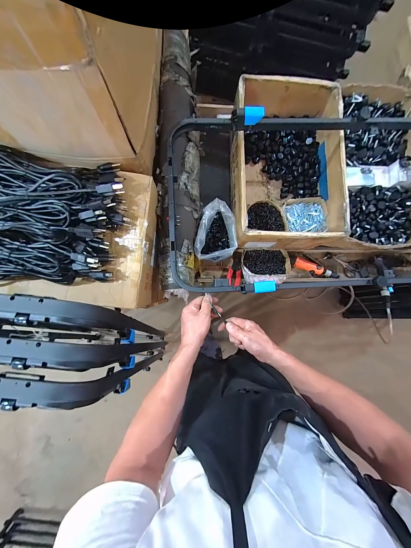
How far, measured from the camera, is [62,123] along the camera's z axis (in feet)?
1.226

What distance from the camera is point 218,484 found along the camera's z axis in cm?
22.3

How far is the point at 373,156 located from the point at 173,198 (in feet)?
2.742

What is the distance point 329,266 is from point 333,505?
0.776 m

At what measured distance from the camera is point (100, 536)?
0.220m

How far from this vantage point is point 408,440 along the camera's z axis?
31.4cm

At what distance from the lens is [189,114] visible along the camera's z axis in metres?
0.602

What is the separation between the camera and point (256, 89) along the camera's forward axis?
64.7 cm

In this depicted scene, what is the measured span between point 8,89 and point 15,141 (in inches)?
5.90

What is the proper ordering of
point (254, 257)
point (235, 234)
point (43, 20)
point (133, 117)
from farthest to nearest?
point (254, 257) → point (235, 234) → point (133, 117) → point (43, 20)

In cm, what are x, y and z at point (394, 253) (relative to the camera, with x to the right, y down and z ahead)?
(79.3, -8.7, 81.2)

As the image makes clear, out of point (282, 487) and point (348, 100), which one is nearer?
point (282, 487)

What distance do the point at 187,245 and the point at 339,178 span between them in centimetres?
55.8

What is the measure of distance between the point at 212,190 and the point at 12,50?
588mm

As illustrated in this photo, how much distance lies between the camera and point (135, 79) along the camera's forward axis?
1.311ft

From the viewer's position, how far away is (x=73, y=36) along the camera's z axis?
0.253 meters

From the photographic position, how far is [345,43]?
3.324 feet

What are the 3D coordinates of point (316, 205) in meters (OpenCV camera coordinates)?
(0.409, -0.254, 0.714)

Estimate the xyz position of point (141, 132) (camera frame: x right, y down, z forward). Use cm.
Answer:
(-15.5, -34.0, 46.6)

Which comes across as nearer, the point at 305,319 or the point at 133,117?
the point at 133,117

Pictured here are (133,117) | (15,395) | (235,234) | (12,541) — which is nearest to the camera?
(15,395)

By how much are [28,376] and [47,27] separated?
52.0 cm

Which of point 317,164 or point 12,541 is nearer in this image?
point 317,164
